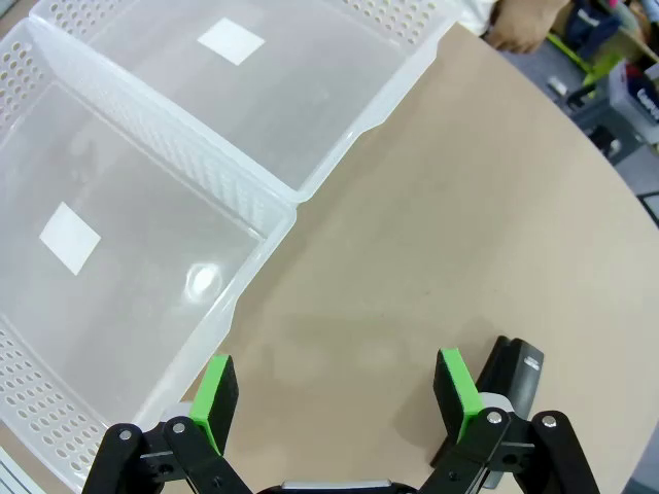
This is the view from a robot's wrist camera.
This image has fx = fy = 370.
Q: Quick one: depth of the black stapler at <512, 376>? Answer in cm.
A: Roughly 23.3 cm.
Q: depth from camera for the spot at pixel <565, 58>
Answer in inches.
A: Roughly 60.0 in.
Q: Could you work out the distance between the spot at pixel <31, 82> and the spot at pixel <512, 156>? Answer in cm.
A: Roughly 43.7 cm.
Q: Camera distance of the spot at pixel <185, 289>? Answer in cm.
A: Roughly 24.3 cm.
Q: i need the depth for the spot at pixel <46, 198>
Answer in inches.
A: Roughly 9.2 in.
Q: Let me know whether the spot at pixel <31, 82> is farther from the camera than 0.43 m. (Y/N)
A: N.
